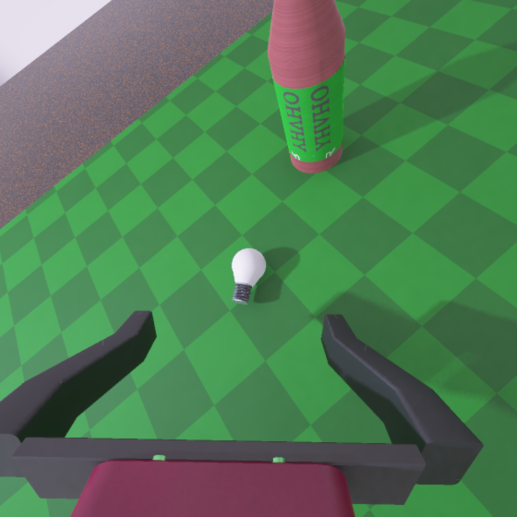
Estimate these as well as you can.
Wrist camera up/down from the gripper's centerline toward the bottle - up
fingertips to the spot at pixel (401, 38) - right by 16.1 cm, up by 18.8 cm, forward by 23.6 cm
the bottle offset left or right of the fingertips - right by 4.2 cm
